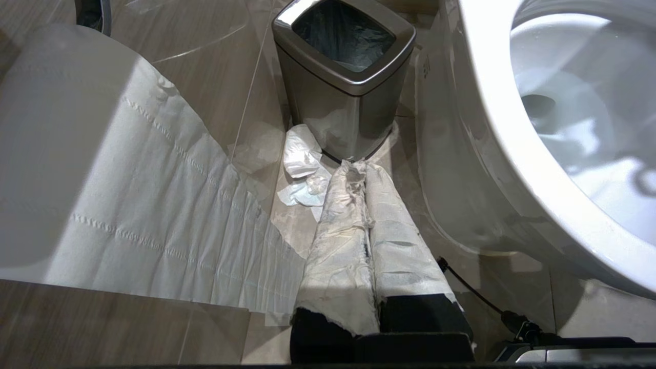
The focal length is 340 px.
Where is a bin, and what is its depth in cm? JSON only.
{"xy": [343, 77], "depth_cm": 51.0}
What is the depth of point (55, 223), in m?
0.11
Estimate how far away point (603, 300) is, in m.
0.67
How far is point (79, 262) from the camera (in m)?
0.12
